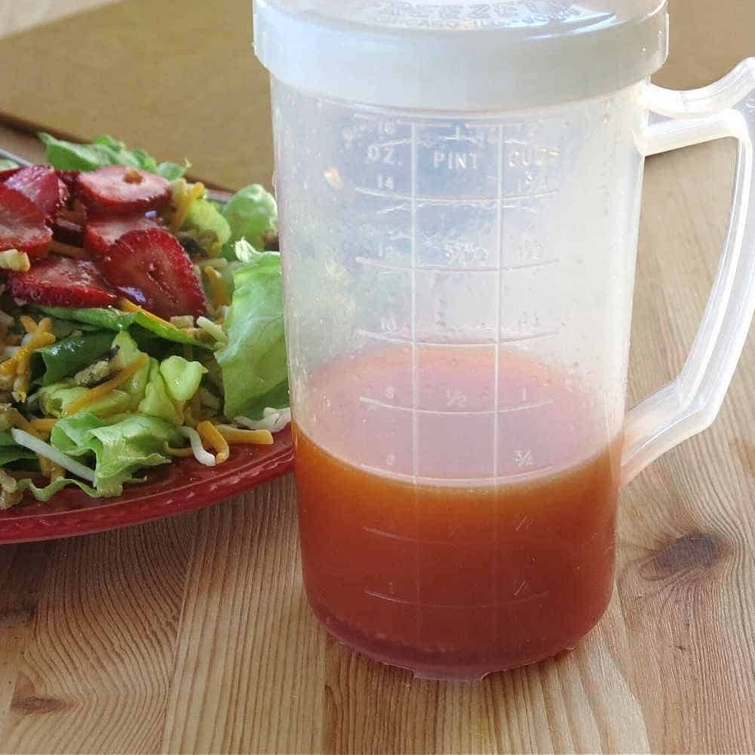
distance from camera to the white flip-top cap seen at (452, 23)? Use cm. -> Its depth is about 38.5 cm.
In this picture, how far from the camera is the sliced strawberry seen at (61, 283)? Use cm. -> Estimated at 51.3 cm.
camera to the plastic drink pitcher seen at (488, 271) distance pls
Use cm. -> 40.8 cm.
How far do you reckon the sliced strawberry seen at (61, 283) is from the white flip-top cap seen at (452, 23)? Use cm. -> That's roughly 16.9 cm.
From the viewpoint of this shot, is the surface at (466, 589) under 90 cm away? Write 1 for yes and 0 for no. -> 1
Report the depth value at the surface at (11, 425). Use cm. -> Maybe 48.9 cm.
